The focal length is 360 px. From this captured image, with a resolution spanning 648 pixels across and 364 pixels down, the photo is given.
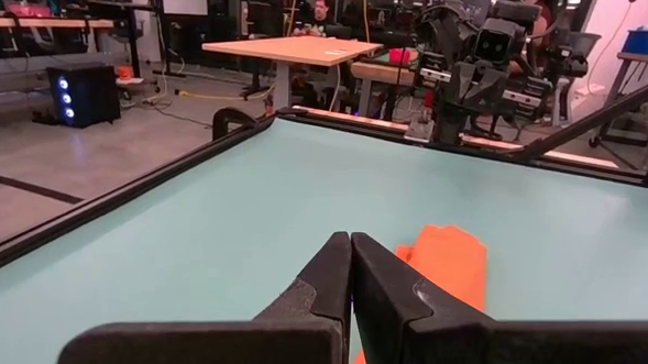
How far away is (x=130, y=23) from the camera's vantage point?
3581 mm

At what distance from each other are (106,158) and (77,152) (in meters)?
0.28

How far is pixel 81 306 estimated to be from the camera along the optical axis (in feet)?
1.00

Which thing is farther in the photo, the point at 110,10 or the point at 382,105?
the point at 110,10

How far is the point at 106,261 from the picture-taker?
36.4 centimetres

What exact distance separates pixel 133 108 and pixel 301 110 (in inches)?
143.95

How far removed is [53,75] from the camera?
2.98 metres

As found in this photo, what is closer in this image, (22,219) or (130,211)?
(130,211)

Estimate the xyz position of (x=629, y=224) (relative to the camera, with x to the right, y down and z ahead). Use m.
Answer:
(0.467, 0.066, 0.548)

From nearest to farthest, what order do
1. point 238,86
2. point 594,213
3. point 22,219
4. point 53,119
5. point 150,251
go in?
point 150,251 < point 594,213 < point 22,219 < point 53,119 < point 238,86

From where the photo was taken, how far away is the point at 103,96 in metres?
3.25

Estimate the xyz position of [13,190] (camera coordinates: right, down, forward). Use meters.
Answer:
(-1.909, 0.054, 2.125)

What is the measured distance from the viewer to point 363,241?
97 millimetres

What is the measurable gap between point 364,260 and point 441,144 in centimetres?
71.2

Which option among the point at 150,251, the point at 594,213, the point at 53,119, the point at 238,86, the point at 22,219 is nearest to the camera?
the point at 150,251

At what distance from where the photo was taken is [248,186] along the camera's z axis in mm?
556

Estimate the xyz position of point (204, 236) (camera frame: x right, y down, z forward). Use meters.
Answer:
(-0.145, 0.066, 0.426)

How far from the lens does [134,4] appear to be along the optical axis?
11.486ft

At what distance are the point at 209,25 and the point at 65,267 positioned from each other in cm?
431.6

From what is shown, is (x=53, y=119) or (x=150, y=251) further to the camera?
(x=53, y=119)

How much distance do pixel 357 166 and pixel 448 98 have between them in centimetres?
19.8

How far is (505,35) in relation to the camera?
1.702ft

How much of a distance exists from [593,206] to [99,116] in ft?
12.27
